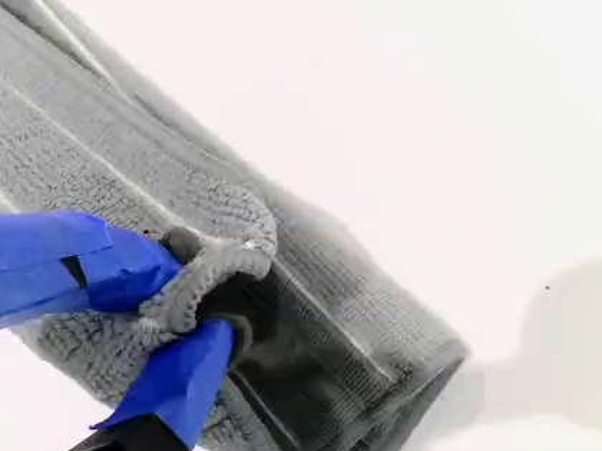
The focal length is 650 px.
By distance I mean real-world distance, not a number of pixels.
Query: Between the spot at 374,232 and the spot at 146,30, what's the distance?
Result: 10.4 centimeters.
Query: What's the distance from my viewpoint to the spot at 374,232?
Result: 20.1 centimeters.
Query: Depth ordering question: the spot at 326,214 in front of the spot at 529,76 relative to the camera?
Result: No.
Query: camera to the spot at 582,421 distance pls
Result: 18.7 centimeters.
